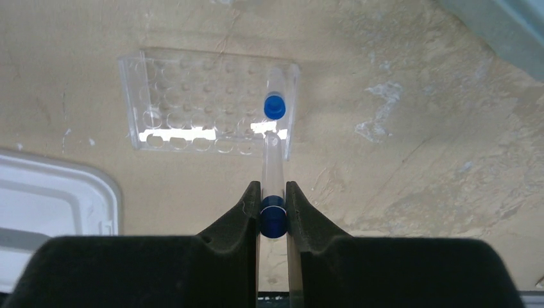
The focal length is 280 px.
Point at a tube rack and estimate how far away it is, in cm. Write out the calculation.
Pixel: (205, 103)
Edges: (125, 97), (295, 109)
Size in the image = sqrt((295 - 125)^2 + (109 - 97)^2) = 170 px
Real size: about 15.2 cm
Distance = focal length * real size / size in the image = 280 * 15.2 / 170 = 25.0 cm
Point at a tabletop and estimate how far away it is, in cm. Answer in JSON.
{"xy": [416, 161], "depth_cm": 28.3}
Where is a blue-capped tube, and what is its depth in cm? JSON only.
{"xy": [272, 169], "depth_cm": 14.6}
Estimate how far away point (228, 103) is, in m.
0.250
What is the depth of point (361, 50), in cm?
22.9
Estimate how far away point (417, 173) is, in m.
0.290
